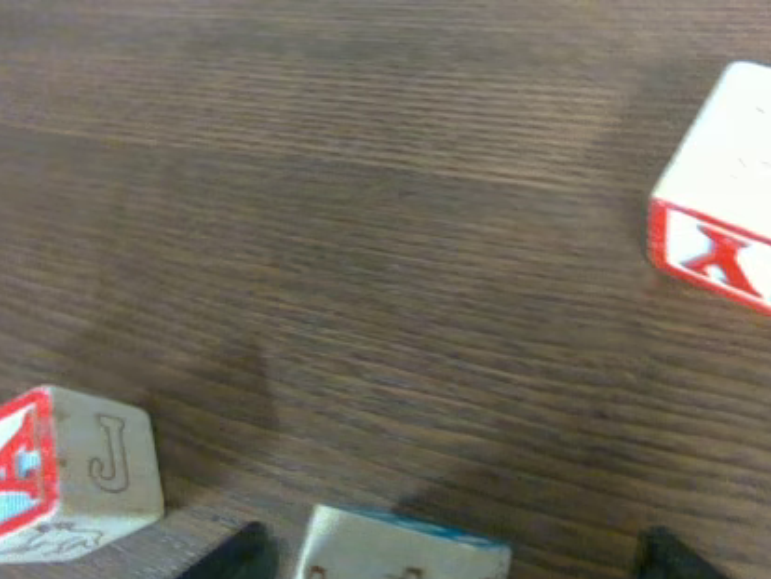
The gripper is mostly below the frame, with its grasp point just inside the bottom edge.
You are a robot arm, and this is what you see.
Input: Compute the lateral displacement of the block at pixel column 51, row 462 from the center of the fingertips. Report lengths in cm.
Output: From here, 8.4 centimeters to the left.
Input: how far is the block at pixel column 51, row 462 in front of gripper along the direction its pointing
Report lengths in cm.
Output: Close to 3.1 centimeters.
